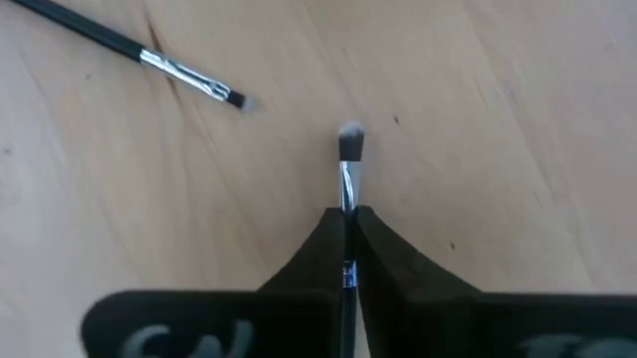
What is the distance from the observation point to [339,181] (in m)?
0.11

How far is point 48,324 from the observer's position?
11.4 cm

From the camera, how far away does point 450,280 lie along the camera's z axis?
65 millimetres

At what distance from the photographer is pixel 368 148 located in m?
0.11

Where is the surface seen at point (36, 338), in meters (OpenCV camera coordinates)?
(-0.100, 0.058, 0.115)

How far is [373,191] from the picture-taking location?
0.364 ft

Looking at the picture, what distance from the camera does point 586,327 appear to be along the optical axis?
3.5 cm

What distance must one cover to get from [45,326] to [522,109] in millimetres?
182

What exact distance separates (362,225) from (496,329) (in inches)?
2.30

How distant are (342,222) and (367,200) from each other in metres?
0.02

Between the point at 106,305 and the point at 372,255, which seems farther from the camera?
the point at 372,255

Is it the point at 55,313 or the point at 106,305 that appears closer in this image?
the point at 106,305

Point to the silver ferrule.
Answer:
(346, 197)

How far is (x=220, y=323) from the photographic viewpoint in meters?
0.04

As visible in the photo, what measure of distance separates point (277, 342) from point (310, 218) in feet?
0.25

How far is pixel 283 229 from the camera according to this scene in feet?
0.37

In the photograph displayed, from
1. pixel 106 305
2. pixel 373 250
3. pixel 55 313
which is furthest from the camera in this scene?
pixel 55 313

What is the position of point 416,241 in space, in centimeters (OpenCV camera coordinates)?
(3.5, 2.2, 11.2)
